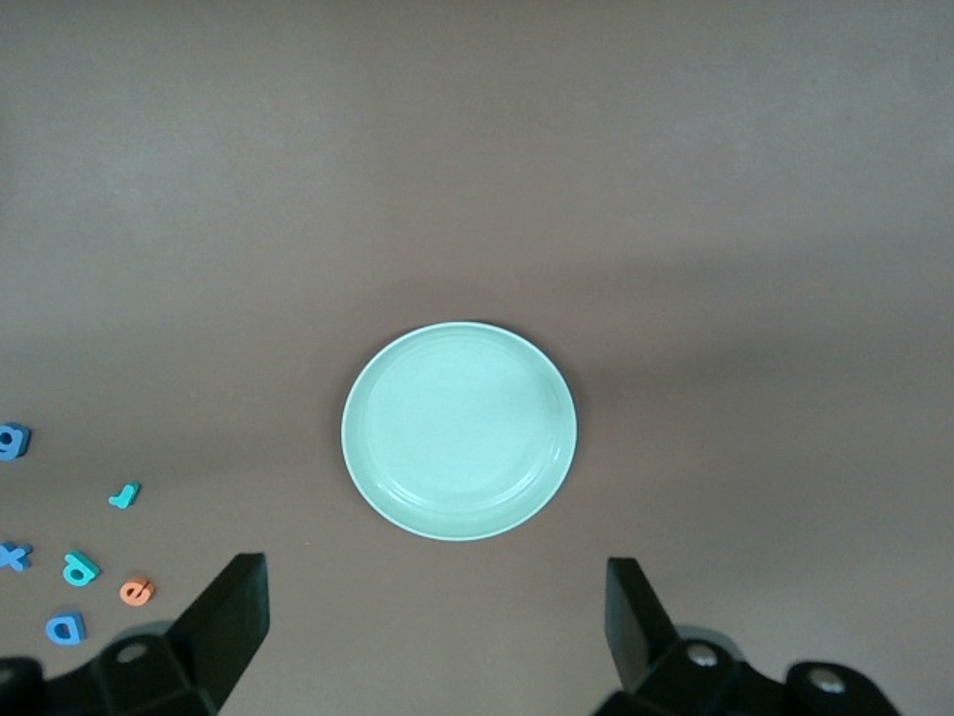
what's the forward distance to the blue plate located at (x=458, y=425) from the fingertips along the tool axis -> 34.0 centimetres along the approach axis.
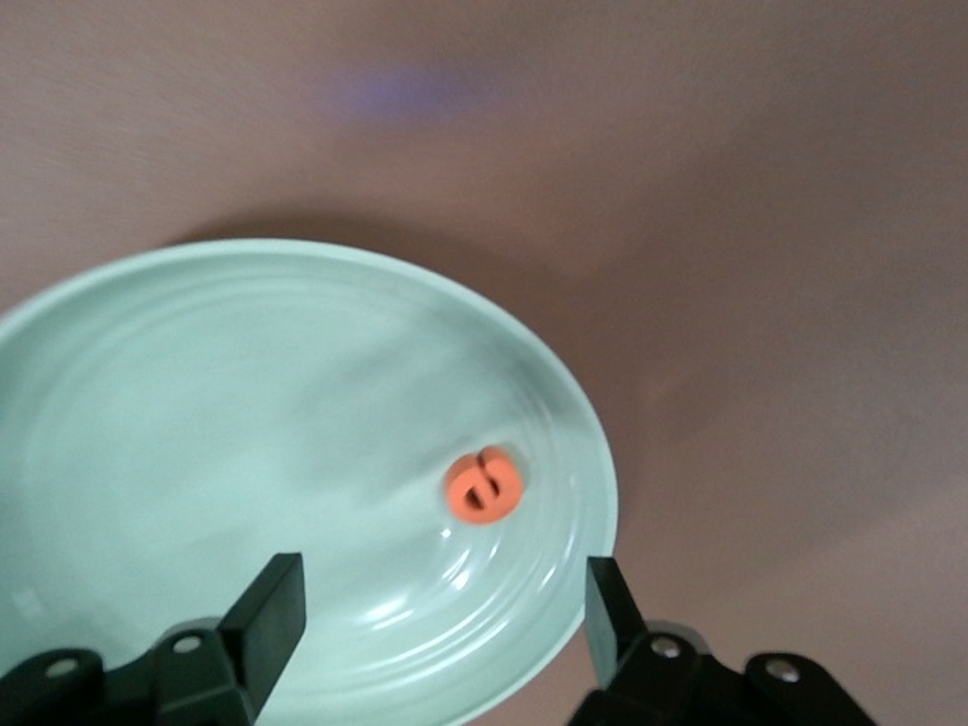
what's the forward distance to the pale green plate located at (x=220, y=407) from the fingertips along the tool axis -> 1.6 centimetres along the approach axis.
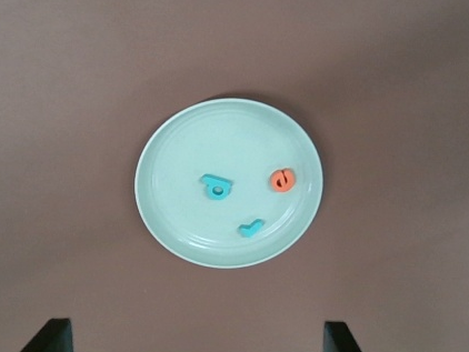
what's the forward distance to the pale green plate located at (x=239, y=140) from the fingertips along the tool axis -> 29.9 centimetres along the approach axis.
